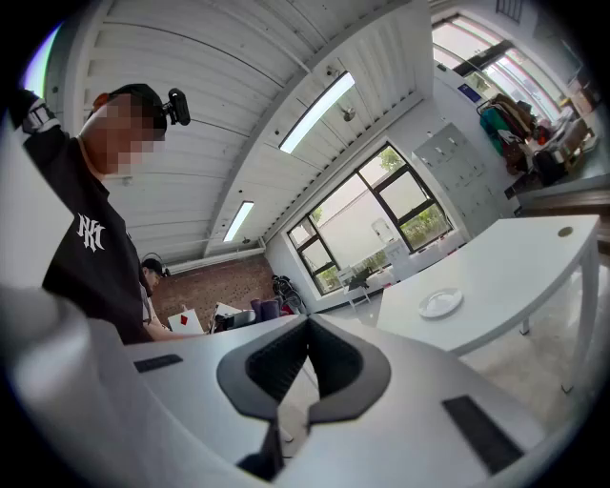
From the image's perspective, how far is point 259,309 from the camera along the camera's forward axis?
216 millimetres

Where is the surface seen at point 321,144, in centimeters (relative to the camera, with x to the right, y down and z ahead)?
(26.7, -181.7, 230.4)

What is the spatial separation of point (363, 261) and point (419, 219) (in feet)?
5.050

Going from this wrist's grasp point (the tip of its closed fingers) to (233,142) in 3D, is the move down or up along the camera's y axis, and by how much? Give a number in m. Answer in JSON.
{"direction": "up", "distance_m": 1.361}

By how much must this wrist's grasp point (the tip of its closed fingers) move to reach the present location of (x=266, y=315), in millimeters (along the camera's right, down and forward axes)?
(-59, 62, 107)

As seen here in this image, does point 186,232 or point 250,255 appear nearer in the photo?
point 186,232

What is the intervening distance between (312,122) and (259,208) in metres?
2.140

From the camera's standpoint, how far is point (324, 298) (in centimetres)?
355.3

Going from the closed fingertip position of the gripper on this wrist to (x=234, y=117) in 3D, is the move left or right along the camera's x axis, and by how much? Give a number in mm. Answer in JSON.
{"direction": "left", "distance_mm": 819}

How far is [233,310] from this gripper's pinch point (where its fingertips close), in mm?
266

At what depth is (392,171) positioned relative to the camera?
8.614 feet

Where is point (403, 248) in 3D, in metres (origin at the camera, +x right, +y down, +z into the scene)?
(1.670, 0.074, 2.212)

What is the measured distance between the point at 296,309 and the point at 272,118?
3.852 meters

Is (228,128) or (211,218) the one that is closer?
(228,128)

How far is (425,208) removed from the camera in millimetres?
2374

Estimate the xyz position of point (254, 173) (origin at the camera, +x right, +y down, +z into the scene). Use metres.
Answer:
(-0.871, -1.175, 2.189)

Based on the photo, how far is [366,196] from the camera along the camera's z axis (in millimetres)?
3022

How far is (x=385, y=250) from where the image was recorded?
2.300m

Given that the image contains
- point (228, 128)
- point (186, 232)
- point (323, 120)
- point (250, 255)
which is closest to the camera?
point (228, 128)

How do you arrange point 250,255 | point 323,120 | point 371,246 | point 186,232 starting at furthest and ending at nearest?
1. point 250,255
2. point 371,246
3. point 186,232
4. point 323,120

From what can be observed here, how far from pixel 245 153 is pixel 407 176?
9.984ft

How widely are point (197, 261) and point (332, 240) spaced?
3.341 metres

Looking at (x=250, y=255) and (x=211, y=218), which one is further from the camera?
(x=250, y=255)

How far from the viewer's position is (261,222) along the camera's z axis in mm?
3682

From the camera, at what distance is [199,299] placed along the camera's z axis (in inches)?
109.02

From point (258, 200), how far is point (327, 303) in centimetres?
296.4

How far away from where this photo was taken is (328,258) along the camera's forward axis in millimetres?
3706
